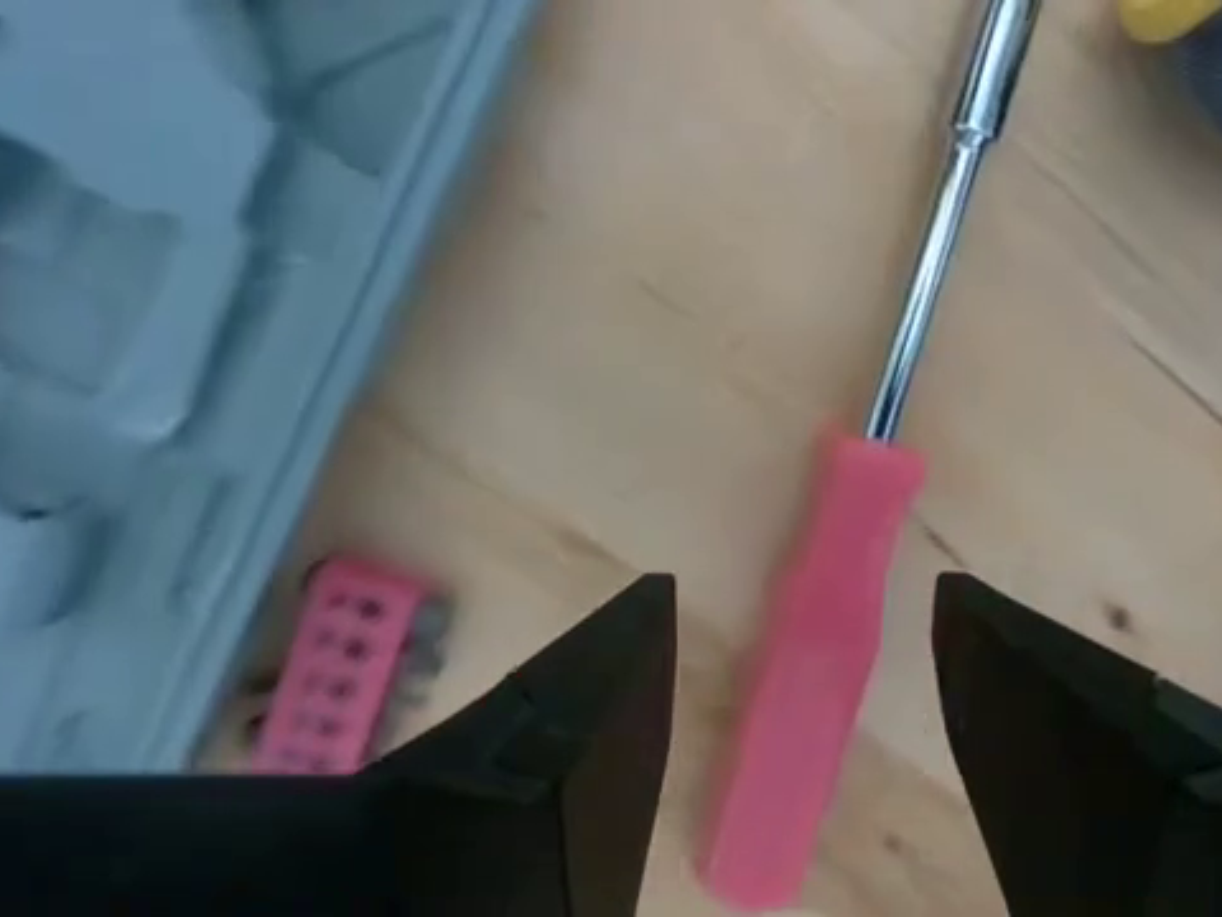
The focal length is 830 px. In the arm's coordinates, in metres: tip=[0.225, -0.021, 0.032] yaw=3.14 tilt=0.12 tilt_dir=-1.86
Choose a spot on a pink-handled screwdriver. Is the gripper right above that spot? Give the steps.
Pink-handled screwdriver: pixel (818, 648)
Going straight down, the gripper lands at: (776, 512)
Gap right in the image ≈ 0.007 m
Gap up in the image ≈ -0.024 m
Image right, in the arm's axes = (cos(yaw), sin(yaw)) = (cos(3.14), sin(3.14)) = (-1.000, 0.002)
Image up, in the arm's axes = (-sin(yaw), cos(yaw)) = (-0.002, -1.000)
Move = gap right × image right + gap up × image up = 0.007 × (-1.000, 0.002) + (-0.024) × (-0.002, -1.000) = (-0.007, 0.024) m
Target = tip + move = (0.225, -0.021) + (-0.007, 0.024) = (0.218, 0.003) m
Distance to move = √((-0.007)² + 0.024²) = 0.025 m
Lined up (within 0.02 m)? 0.025 ≥ 0.02, so no
